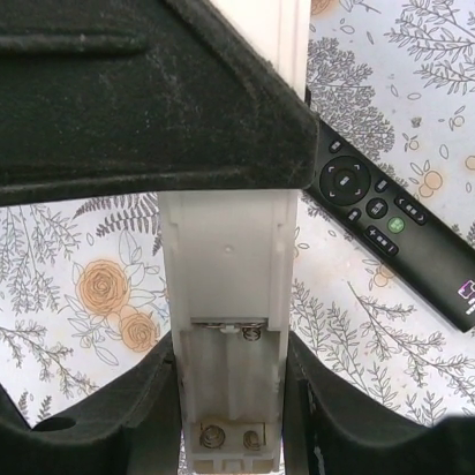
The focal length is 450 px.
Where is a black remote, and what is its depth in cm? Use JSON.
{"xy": [436, 262], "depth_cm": 25.9}
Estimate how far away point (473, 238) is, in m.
0.267
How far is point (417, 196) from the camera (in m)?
0.273
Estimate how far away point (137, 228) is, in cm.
31.4
